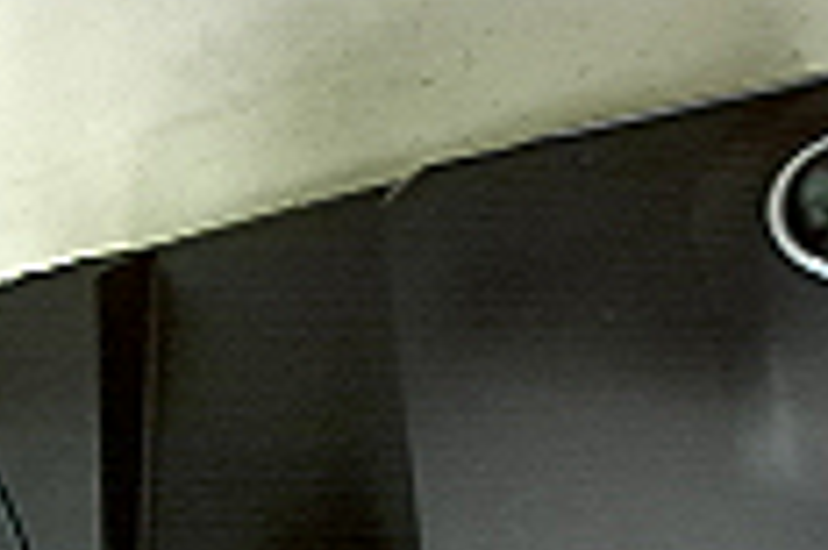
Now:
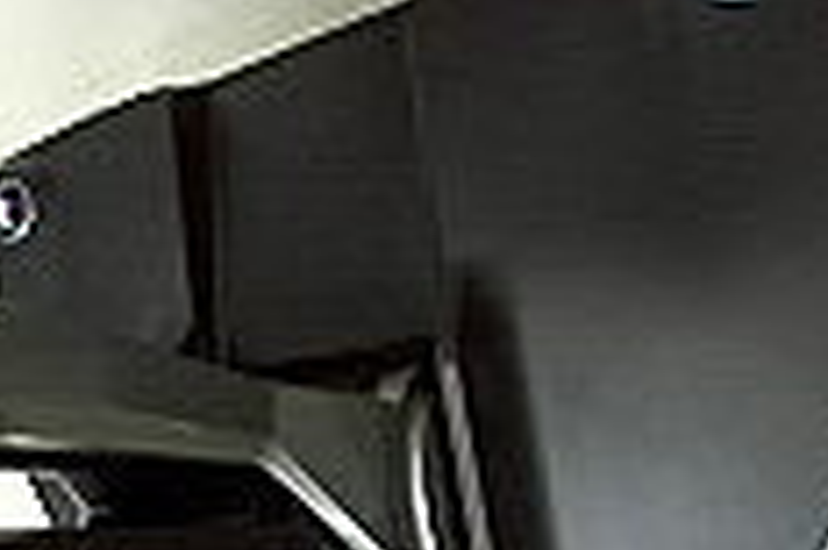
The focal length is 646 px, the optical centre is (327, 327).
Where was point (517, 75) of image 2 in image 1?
[535, 321]
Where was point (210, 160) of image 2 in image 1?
[148, 344]
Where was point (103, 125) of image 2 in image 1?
[24, 290]
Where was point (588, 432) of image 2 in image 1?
out of view
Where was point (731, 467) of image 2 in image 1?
out of view
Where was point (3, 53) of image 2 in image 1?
out of view
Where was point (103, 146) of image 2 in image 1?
[19, 318]
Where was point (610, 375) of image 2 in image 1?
out of view
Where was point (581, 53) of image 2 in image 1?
[625, 305]
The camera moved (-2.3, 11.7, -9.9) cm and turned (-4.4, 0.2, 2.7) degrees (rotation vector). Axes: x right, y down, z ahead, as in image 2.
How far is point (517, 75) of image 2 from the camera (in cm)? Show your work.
In image 1: (535, 321)
Lens distortion: small
Without the rotation = (535, 321) rotated by (4.4, -0.2, -2.7) degrees = (532, 262)
Shift in y = 262 − 75 = 187 px
Pixels from centre = 262 − 327 = -65 px
Depth = (focal length × move down − pixels from centre × move ahead) ÷ shift = (646 × 11.7 − (-65) × (-9.9)) ÷ 187 = (7558.2 − 643.5) ÷ 187 = 6914.7 ÷ 187 = 37.0 cm
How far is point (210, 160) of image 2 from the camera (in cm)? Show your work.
In image 1: (148, 344)
Lens distortion: small
Without the rotation = (148, 344) rotated by (4.4, -0.2, -2.7) degrees = (145, 303)
Shift in y = 303 − 160 = 143 px
Pixels from centre = 303 − 327 = -24 px
Depth = (focal length × move down − pixels from centre × move ahead) ÷ shift = (646 × 11.7 − (-24) × (-9.9)) ÷ 143 = (7558.2 − 237.6) ÷ 143 = 7320.6 ÷ 143 = 51.2 cm
